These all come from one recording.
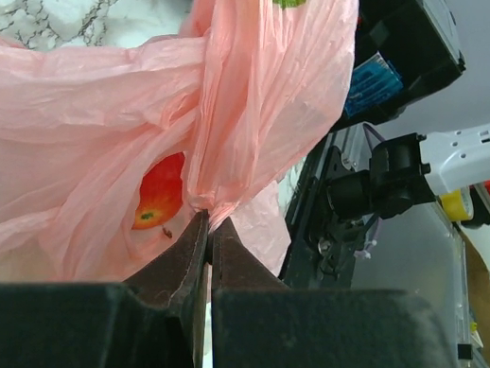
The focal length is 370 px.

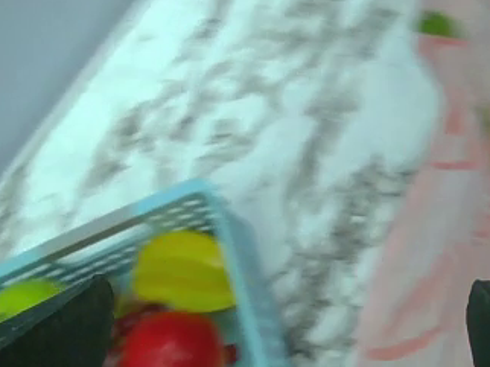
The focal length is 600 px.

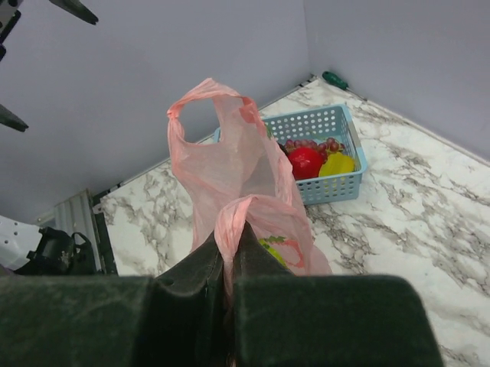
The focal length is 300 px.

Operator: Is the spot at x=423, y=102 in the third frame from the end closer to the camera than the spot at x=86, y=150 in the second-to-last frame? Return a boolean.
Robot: false
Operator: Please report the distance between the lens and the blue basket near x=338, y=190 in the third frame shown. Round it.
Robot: 22 inches
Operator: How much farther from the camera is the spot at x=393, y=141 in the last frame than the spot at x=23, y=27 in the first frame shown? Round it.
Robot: 14 inches
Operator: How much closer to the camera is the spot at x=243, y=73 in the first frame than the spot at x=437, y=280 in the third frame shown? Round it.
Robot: 12 inches
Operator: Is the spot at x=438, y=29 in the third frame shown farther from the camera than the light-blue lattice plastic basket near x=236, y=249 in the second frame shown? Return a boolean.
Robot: true
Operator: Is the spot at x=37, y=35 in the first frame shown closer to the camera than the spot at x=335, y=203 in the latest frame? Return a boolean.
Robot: true
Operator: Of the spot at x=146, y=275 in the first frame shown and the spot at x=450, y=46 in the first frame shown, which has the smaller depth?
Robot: the spot at x=146, y=275 in the first frame shown
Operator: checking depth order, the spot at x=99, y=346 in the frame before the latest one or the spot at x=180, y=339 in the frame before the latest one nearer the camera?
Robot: the spot at x=99, y=346 in the frame before the latest one
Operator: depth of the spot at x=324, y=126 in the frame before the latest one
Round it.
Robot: 19 inches
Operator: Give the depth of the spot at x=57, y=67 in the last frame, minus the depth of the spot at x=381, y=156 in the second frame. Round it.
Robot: 6 inches
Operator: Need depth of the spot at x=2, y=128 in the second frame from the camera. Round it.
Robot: 23 inches
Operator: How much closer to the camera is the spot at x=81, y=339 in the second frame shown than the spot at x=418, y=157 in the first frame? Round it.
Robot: 13 inches
